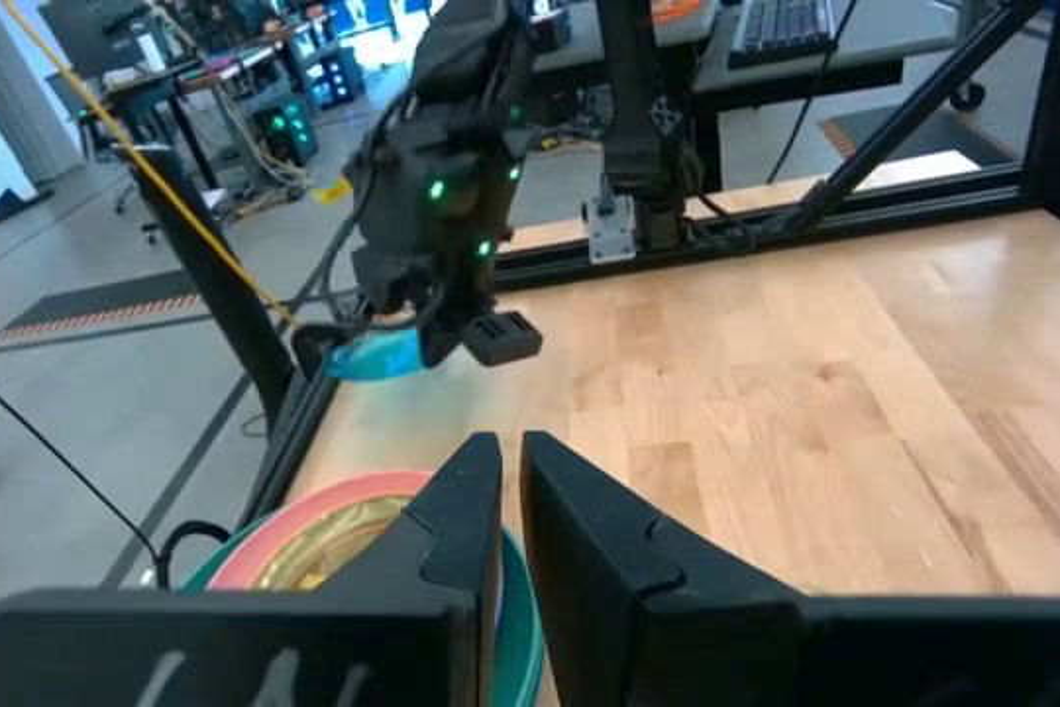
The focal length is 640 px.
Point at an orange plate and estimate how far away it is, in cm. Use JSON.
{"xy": [358, 489], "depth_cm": 47.3}
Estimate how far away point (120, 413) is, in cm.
279.0
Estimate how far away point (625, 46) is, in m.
0.602
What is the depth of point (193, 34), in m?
4.881
